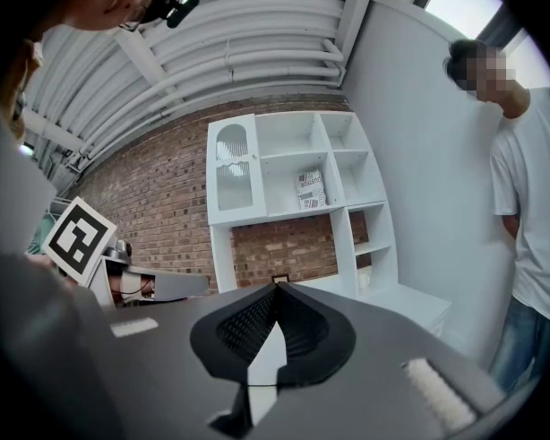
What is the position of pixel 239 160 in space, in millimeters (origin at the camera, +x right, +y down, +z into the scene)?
(-187, -310, 658)

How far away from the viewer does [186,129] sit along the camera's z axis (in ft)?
3.407

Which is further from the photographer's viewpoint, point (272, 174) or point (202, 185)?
point (202, 185)

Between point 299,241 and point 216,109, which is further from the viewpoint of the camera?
point 216,109

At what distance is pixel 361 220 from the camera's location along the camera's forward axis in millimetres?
919

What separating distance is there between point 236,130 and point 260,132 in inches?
8.35

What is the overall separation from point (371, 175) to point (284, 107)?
100.4cm

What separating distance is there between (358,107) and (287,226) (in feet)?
4.406

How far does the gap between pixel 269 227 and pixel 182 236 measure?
27.29 inches

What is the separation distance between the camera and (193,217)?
95.1cm

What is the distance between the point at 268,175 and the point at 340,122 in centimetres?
65.0

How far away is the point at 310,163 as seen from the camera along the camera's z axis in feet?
2.563

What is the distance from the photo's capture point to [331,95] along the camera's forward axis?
1.053 metres

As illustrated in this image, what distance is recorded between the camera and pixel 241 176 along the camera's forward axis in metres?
0.654

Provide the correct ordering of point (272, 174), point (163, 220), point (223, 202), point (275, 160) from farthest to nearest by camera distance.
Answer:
point (163, 220) → point (272, 174) → point (275, 160) → point (223, 202)

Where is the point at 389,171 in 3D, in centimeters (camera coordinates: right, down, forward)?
(90.1, -37.5, 82.8)

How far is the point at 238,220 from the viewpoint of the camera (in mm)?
629

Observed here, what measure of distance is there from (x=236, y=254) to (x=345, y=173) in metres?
0.977

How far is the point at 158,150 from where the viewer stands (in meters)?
1.025

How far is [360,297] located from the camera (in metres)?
0.583

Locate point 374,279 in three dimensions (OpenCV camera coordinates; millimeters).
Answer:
(657, 397, 728)

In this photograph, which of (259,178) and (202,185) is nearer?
(259,178)

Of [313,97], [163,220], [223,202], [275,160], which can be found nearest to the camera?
[223,202]
